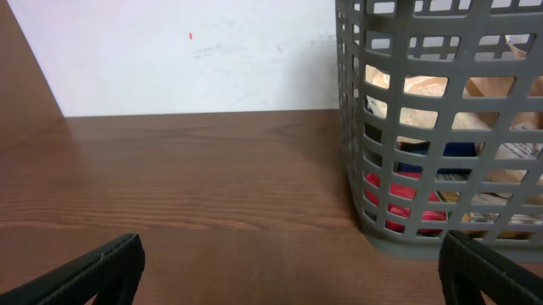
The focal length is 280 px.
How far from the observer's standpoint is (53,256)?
309 millimetres

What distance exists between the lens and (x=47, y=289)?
0.193 feet

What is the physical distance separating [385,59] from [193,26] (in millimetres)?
479

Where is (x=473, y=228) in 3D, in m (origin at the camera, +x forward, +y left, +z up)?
(0.233, -0.170, -0.064)

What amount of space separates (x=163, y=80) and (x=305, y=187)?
1.374ft

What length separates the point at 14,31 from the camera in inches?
22.07

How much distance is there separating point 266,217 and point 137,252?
25.8cm

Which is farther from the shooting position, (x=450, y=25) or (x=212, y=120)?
(x=212, y=120)

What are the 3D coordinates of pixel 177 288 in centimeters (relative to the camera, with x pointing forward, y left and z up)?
(26.9, 9.4, -13.3)

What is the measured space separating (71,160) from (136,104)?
0.665ft

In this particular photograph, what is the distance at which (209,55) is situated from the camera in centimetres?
57.2

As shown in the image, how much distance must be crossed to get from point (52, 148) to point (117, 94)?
0.177 m

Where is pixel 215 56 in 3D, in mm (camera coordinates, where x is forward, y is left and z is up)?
(573, 122, 202)

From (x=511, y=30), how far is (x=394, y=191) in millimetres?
143

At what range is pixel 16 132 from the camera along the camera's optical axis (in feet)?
1.832

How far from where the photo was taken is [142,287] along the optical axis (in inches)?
10.65

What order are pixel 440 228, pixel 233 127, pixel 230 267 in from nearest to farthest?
pixel 440 228
pixel 230 267
pixel 233 127

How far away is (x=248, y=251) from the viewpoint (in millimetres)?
301

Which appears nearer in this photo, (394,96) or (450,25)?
(450,25)

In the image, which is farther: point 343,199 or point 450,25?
point 343,199

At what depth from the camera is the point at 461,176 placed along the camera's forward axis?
0.222 metres

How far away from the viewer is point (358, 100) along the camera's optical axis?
21.7cm

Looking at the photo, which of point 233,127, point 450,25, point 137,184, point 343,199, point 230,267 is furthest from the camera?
point 233,127
